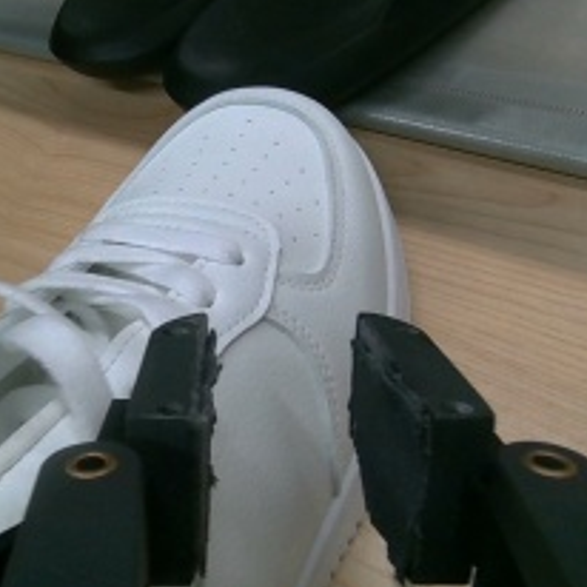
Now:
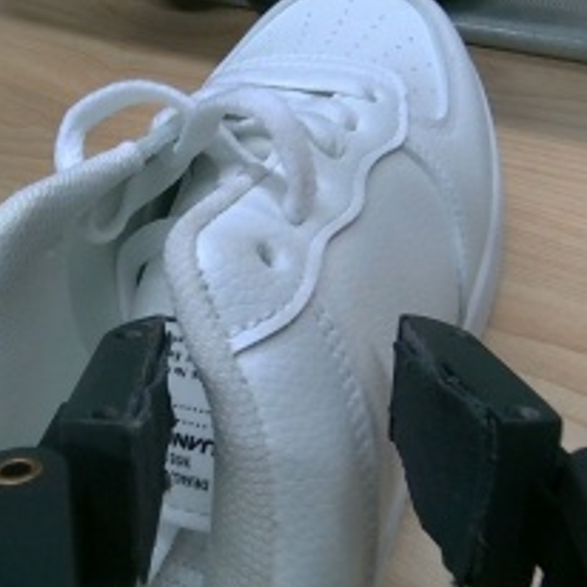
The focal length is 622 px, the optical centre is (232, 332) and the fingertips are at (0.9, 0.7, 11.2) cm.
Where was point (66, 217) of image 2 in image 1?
out of view
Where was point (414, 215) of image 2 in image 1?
[277, 391]
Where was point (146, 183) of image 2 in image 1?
out of view
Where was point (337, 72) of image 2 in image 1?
[210, 225]
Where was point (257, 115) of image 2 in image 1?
[106, 298]
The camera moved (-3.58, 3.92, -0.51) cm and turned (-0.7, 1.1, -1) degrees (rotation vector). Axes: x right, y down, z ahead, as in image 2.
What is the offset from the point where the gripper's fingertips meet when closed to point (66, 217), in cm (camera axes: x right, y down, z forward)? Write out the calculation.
Same point in image 1: out of view, so can't triangulate
Depth ≈ 10.6 cm
Right of the camera = (x - centre x) × depth / focal length = (66 - 232) × 10.6 / 622 = -2.8 cm
Down from the camera = (y - centre y) × depth / focal length = (217 - 332) × 10.6 / 622 = -2.0 cm
Offset = (right, down, depth) - fingertips = (-2.8, -2.0, 10.6) - (0.9, 0.7, 11.2) = (-3.7, -2.7, -0.6) cm
Would the fingertips close on that exact spot? no
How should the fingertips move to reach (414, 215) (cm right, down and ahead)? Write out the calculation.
Same point in image 1: (277, 391)
Lens distortion: small
With the camera's turn undone = (277, 391) rotated by (0.7, -1.1, 1) degrees = (264, 384)
Parallax in y = 384 - 215 = 169 px
Pixels from centre = 384 - 332 = 52 px
Depth = (focal length × move down - pixels from centre × move ahead) / parallax = (622 × 3.92 - 52 × (-0.51)) / 169 = (2438.24 - (-26.52)) / 169 = 2464.76 / 169 = 14.6 cm
Right of the camera = (x - centre x) × depth / focal length = (414 - 232) × 14.6 / 622 = 4.3 cm
Down from the camera = (y - centre y) × depth / focal length = (215 - 332) × 14.6 / 622 = -2.7 cm
Offset = (right, down, depth) - fingertips = (4.3, -2.7, 14.6) - (0.9, 0.7, 11.2) = (3.4, -3.4, 3.4) cm
Would the fingertips close on that exact spot? no
